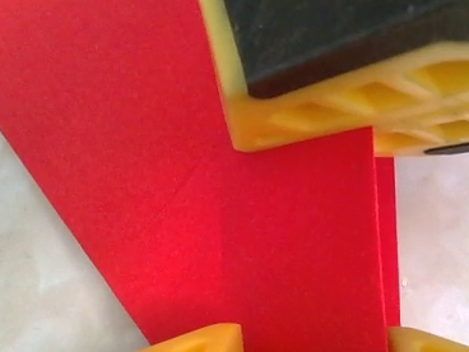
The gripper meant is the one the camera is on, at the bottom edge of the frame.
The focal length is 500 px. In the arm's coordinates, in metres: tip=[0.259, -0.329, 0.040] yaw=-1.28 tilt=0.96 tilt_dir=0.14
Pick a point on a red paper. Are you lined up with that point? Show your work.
Red paper: pixel (68, 22)
Where the gripper would land if lowered straight down: (314, 350)
Offset right in the image ≈ -0.061 m
Offset up in the image ≈ 0.074 m
Image right, in the arm's axes = (cos(yaw), sin(yaw)) = (cos(-1.28), sin(-1.28)) = (0.287, -0.958)
Image up, in the arm's axes = (-sin(yaw), cos(yaw)) = (0.958, 0.287)
Move = offset right * image right + offset up * image up = -0.061 * (0.287, -0.958) + 0.074 * (0.958, 0.287) = (0.053, 0.080) m
New position = tip + move = (0.259, -0.329) + (0.053, 0.080) = (0.312, -0.249) m
Length of the move = sqrt(0.053^2 + 0.080^2) = 0.096 m
Lined up (within 0.02 m)? 0.096 >= 0.02, so no
